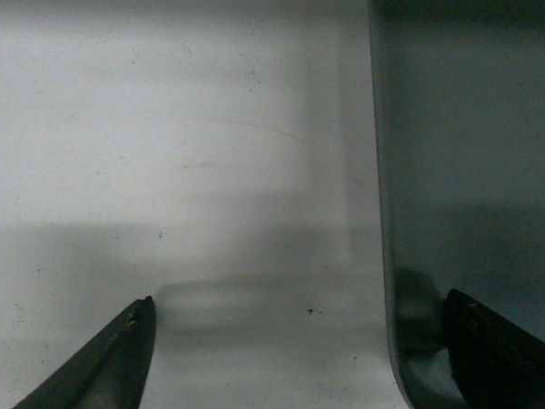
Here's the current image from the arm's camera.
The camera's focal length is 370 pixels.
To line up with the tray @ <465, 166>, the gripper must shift right.
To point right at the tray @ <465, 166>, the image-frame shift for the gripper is up.
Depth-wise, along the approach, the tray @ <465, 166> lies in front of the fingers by 3cm.
